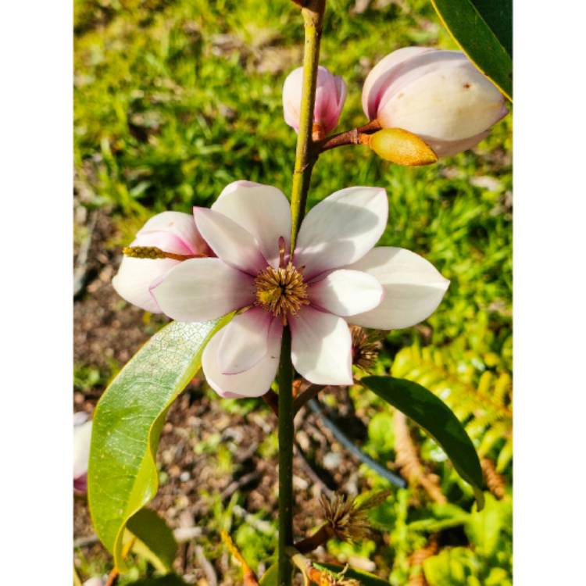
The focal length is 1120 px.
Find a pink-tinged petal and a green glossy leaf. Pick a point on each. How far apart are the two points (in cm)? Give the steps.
Pink-tinged petal: pixel (400, 288), depth ≈ 33.3 cm
Green glossy leaf: pixel (139, 427), depth ≈ 35.0 cm
Difference in the image plane ≈ 9.1 cm
Depth difference = 35.0 - 33.3 = 1.7 cm
Total distance = √(difference in the image plane² + depth difference²) = √(9.1² + 1.7²) = 9.3 cm
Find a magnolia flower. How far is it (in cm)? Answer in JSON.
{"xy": [294, 284], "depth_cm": 33.5}
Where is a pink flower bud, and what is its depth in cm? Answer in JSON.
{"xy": [433, 97], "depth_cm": 33.0}
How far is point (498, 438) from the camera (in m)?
0.523
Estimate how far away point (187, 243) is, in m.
0.352
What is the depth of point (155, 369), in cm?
34.9
